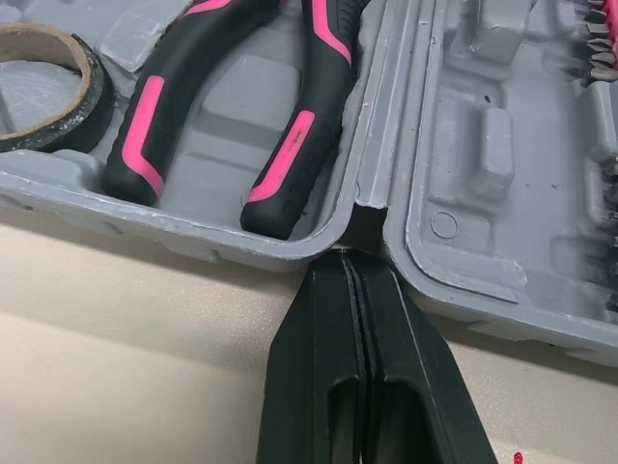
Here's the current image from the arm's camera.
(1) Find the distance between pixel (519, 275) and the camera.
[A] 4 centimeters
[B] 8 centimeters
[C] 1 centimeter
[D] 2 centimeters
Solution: [B] 8 centimeters
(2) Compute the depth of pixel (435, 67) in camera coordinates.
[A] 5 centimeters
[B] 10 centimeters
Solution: [B] 10 centimeters
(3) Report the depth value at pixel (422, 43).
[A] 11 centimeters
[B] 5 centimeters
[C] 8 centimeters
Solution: [A] 11 centimeters
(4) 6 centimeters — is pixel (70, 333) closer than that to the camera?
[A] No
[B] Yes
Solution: [A] No
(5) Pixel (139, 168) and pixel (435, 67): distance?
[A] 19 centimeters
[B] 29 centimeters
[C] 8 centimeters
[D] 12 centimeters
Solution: [C] 8 centimeters
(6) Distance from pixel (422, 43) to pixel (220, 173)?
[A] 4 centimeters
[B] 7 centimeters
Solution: [B] 7 centimeters
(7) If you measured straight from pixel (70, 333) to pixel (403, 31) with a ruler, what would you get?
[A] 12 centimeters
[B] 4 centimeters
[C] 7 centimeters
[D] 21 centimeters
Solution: [A] 12 centimeters
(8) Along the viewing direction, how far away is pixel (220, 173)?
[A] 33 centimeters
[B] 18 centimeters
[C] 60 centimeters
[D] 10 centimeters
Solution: [D] 10 centimeters
